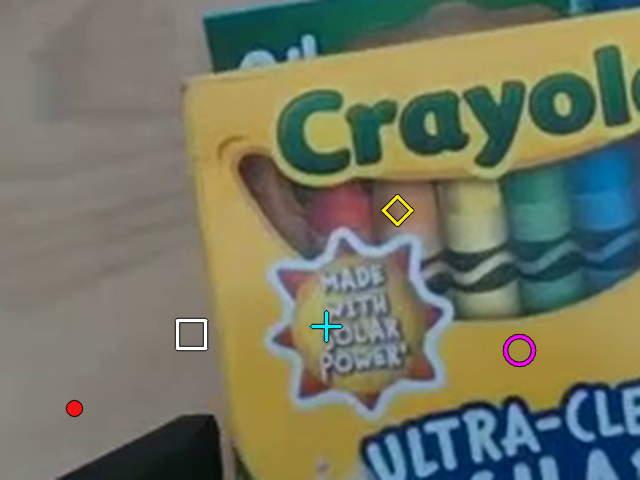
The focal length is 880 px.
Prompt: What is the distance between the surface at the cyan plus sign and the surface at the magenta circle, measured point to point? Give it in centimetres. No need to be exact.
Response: 2

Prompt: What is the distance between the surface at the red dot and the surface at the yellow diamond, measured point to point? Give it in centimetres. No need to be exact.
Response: 6

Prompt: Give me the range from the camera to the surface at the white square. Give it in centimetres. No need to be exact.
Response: 13

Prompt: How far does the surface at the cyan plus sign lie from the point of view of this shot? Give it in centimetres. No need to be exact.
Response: 10

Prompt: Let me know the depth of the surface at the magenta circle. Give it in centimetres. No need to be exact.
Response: 10

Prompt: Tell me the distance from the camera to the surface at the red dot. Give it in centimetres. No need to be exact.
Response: 13

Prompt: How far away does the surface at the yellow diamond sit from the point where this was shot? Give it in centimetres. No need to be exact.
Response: 10

